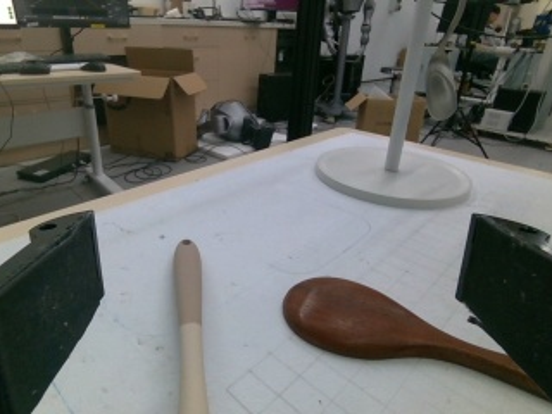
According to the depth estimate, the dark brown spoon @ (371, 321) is twenty-six centimetres from the camera.
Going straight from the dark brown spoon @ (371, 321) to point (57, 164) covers two hundred twenty-nine centimetres.
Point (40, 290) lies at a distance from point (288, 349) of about twenty-one centimetres.
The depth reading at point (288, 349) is twenty-five centimetres.
